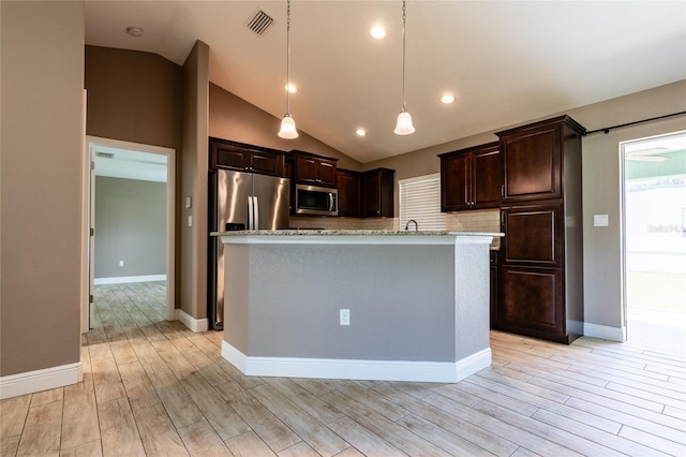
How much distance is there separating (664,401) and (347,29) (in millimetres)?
3767

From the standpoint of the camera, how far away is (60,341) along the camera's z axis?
2.30m

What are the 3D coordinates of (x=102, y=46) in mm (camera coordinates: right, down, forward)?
(-2718, -2052, 3789)

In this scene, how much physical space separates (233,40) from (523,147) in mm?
3336

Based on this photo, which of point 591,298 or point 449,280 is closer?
point 449,280

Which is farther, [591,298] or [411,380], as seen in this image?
[591,298]

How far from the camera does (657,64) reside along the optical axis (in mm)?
2912

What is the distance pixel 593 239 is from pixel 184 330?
177 inches

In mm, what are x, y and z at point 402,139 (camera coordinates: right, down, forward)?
(910, -1353, 5133)

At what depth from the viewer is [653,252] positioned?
5691mm

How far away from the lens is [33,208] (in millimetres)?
2221

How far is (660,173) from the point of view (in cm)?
473

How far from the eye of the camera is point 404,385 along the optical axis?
2299 millimetres

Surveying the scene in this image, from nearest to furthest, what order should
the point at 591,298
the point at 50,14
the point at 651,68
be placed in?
the point at 50,14
the point at 651,68
the point at 591,298

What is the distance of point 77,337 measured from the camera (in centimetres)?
236

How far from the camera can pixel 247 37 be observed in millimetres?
3588

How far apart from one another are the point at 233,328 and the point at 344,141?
373 centimetres

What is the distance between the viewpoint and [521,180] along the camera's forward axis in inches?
140

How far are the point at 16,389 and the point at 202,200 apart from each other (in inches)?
83.5

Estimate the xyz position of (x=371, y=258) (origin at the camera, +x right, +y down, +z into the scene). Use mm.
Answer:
(204, 211, 2404)

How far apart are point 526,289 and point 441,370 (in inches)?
68.7

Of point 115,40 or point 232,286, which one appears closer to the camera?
point 232,286

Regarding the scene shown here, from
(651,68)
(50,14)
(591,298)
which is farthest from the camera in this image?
(591,298)
